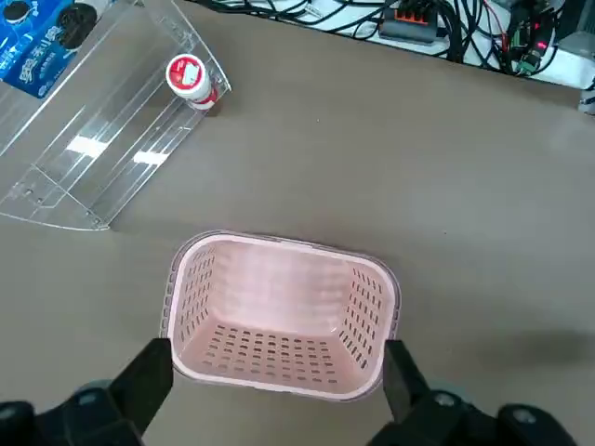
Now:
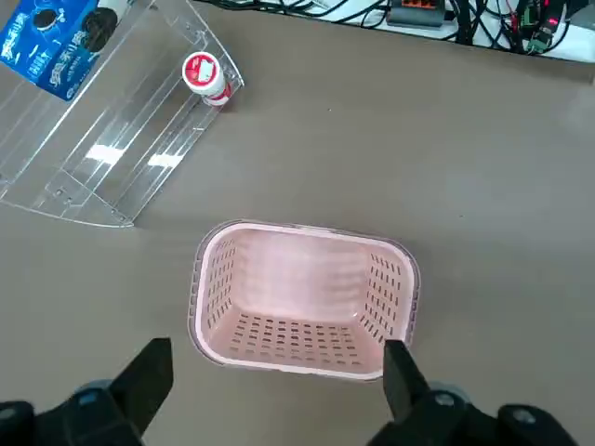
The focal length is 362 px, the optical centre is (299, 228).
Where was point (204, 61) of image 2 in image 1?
[189, 64]
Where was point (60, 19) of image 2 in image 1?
[33, 12]
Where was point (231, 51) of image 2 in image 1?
[218, 55]
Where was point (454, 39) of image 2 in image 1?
[445, 56]
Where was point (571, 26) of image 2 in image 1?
[559, 50]
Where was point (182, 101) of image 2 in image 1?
[166, 103]
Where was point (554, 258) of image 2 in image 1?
[534, 279]
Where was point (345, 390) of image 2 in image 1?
[321, 405]
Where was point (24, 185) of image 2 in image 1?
out of view
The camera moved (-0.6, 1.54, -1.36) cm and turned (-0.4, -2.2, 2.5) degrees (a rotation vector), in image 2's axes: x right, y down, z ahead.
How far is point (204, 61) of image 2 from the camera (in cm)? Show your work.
In image 1: (189, 64)
Lens distortion: small
Without the rotation = (189, 64) rotated by (0.4, 2.2, -2.5) degrees = (197, 67)
Disparity in x = 197 − 204 = -7 px, too small to triangulate
Depth ≈ 50.4 cm
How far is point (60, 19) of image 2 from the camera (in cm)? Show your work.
In image 1: (33, 12)
Lens distortion: small
Without the rotation = (33, 12) rotated by (0.4, 2.2, -2.5) degrees = (44, 26)
Disparity in x = 44 − 60 = -16 px
Pixels from centre = 44 − 299 = -255 px
Depth = (focal length × move right − pixels from centre × move ahead) / disparity = (362 × (-0.6) − (-255) × (-1.36)) / (-16) = (-217.2 − 346.8) / (-16) = -564 / (-16) = 35.2 cm
